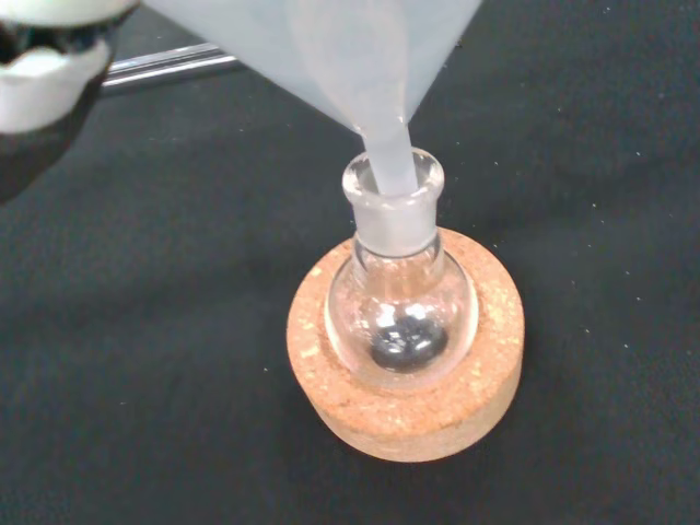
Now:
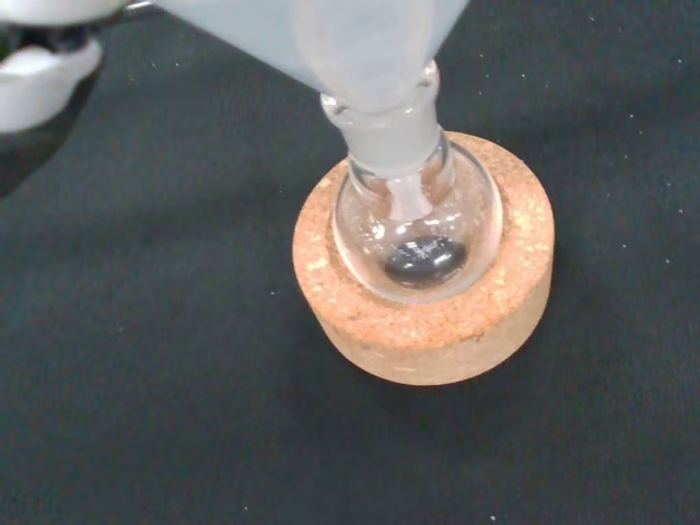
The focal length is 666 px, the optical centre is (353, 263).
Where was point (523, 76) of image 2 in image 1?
[496, 163]
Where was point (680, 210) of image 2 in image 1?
[638, 298]
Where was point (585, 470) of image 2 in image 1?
out of view
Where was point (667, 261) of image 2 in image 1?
[625, 346]
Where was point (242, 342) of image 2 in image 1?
[237, 417]
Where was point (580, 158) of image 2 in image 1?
[547, 245]
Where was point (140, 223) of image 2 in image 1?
[139, 297]
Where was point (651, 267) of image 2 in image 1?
[611, 351]
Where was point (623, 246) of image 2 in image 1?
[587, 331]
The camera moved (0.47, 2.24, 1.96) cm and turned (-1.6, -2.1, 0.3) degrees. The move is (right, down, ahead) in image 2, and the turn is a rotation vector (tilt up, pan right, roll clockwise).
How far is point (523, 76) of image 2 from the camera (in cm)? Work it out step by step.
Match in image 1: (496, 163)
Lens distortion: small
With the camera's turn undone = (496, 163) rotated by (1.6, 2.1, -0.3) degrees = (522, 142)
Disparity in y = 142 − 76 = 66 px
Pixels from centre = 142 − 263 = -121 px
Depth = (focal length × move down − pixels from centre × move ahead) / disparity = (666 × 2.24 − (-121) × 1.96) / 66 = (1491.84 − (-237.16)) / 66 = 1729 / 66 = 26.2 cm
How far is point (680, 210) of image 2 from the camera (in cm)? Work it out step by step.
Match in image 1: (638, 298)
Lens distortion: small
With the camera's turn undone = (638, 298) rotated by (1.6, 2.1, -0.3) degrees = (667, 278)
Disparity in y = 278 − 210 = 68 px
Pixels from centre = 278 − 263 = 15 px
Depth = (focal length × move down − pixels from centre × move ahead) / disparity = (666 × 2.24 − 15 × 1.96) / 68 = (1491.84 − 29.4) / 68 = 1462.44 / 68 = 21.5 cm
